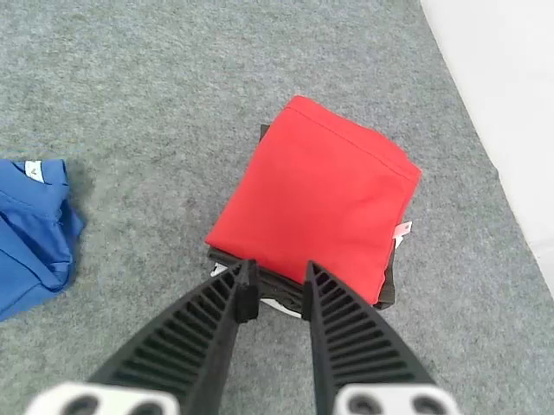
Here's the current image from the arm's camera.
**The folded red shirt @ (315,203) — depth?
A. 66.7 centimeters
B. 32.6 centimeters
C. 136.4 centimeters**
B

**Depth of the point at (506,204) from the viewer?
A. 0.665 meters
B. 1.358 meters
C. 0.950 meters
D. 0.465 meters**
D

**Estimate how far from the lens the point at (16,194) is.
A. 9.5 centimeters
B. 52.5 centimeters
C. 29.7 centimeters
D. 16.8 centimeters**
C

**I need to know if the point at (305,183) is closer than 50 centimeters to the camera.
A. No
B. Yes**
B

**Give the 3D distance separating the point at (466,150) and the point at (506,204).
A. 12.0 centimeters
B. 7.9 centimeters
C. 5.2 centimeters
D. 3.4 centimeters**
B

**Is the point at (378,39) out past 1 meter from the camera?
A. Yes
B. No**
B

